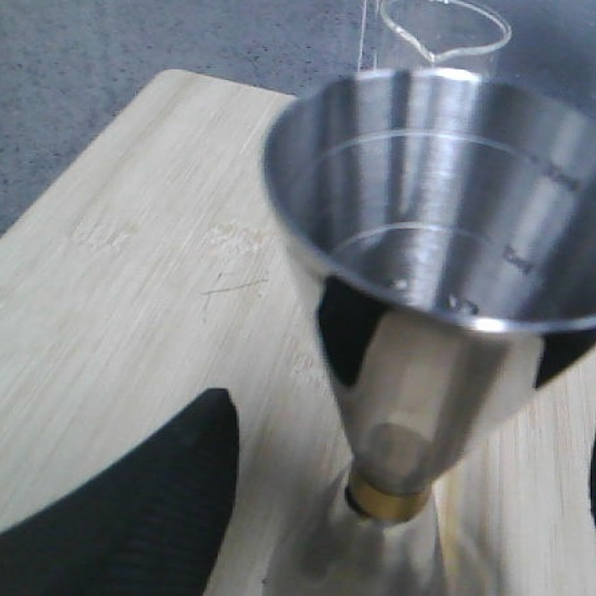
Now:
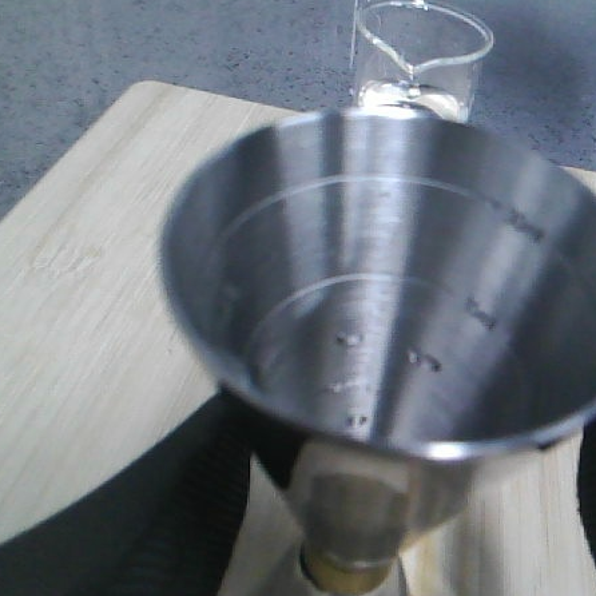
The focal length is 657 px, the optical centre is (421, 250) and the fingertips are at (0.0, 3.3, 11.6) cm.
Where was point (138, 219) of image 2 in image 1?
[169, 198]
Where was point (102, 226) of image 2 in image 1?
[135, 204]
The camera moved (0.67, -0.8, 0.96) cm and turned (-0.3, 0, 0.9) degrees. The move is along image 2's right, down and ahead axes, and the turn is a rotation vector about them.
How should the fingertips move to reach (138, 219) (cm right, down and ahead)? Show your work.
Match in image 1: (169, 198)
Lens distortion: small
With the camera's turn undone = (169, 198) rotated by (0.3, 0, -0.9) degrees = (168, 199)
Disparity in x = 168 - 138 = 30 px
Pixels from centre = 168 - 421 = -253 px
Depth = (focal length * move right - pixels from centre * move ahead) / disparity = (657 * 0.67 - (-253) * 0.96) / 30 = (440.19 - (-242.88)) / 30 = 683.07 / 30 = 22.8 cm
Right of the camera = (x - centre x) * depth / focal length = (138 - 421) * 22.8 / 657 = -9.8 cm
Down from the camera = (y - centre y) * depth / focal length = (219 - 250) * 22.8 / 657 = -1.1 cm
From the fingertips = (right, down, depth) - fingertips = (-9.8, -1.1, 22.8) - (0.0, 3.3, 11.6) = (-9.8, -4.4, 11.2) cm
Between the fingers? no
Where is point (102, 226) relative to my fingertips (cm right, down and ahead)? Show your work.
Match in image 1: (135, 204)
Lens distortion: small
With the camera's turn undone = (135, 204) rotated by (0.3, 0, -0.9) degrees = (134, 205)
Disparity in x = 134 - 102 = 32 px
Pixels from centre = 134 - 421 = -287 px
Depth = (focal length * move right - pixels from centre * move ahead) / disparity = (657 * 0.67 - (-287) * 0.96) / 32 = (440.19 - (-275.52)) / 32 = 715.71 / 32 = 22.4 cm
Right of the camera = (x - centre x) * depth / focal length = (102 - 421) * 22.4 / 657 = -10.9 cm
Down from the camera = (y - centre y) * depth / focal length = (226 - 250) * 22.4 / 657 = -0.8 cm
From the fingertips = (right, down, depth) - fingertips = (-10.9, -0.8, 22.4) - (0.0, 3.3, 11.6) = (-10.9, -4.1, 10.8) cm
Between the fingers? no
